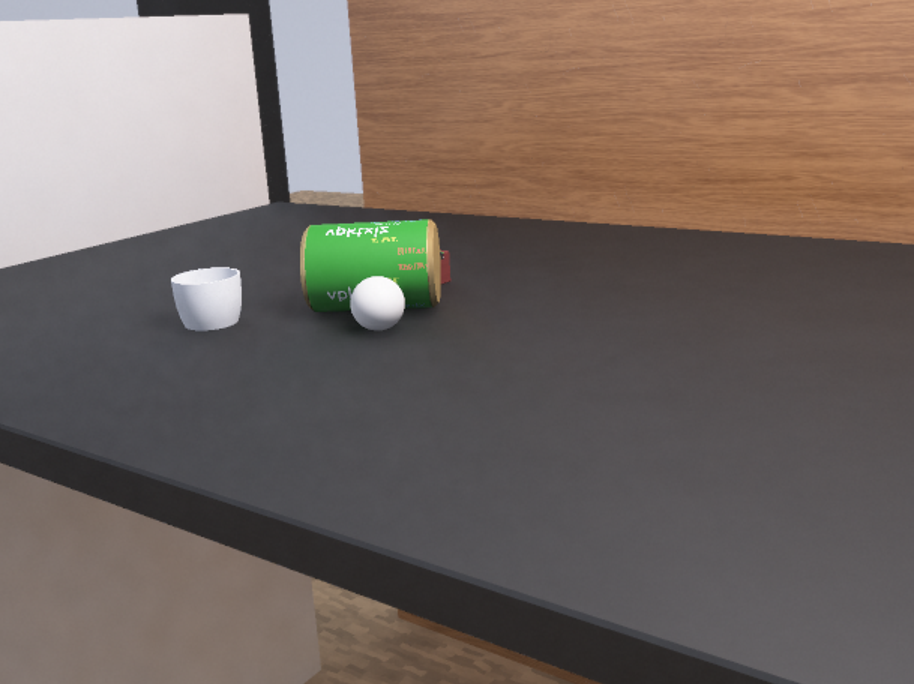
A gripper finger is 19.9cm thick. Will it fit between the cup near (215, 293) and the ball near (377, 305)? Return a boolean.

False

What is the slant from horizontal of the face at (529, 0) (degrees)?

90

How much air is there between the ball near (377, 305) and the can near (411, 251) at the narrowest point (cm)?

0.8

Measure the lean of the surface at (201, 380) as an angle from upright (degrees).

90

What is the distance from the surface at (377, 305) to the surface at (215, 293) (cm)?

14.1

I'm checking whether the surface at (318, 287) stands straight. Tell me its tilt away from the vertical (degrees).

12

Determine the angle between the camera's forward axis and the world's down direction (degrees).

72

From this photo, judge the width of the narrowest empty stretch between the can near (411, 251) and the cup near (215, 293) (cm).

5.4

